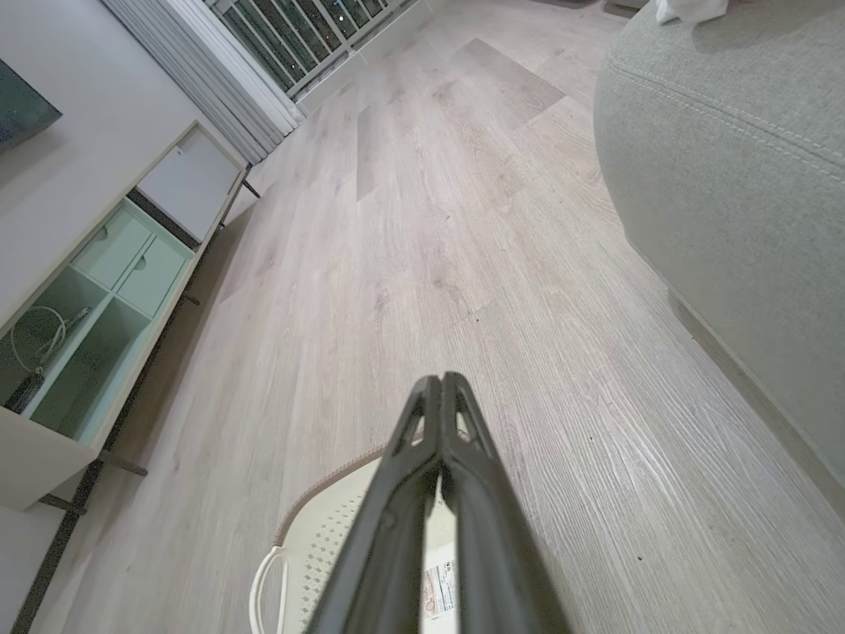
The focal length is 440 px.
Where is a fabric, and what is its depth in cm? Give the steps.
Position in the image: (181, 33)
Opposite edges: (178, 84), (231, 35)
Apparent span = sqrt((231 - 178)^2 + (84 - 35)^2) = 72 px
True span ≈ 54.9 cm
Depth = focal length * true span / apparent span = 440 * 54.9 / 72 = 335.5 cm
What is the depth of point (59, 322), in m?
1.373
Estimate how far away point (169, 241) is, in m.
1.775
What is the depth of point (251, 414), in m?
1.115
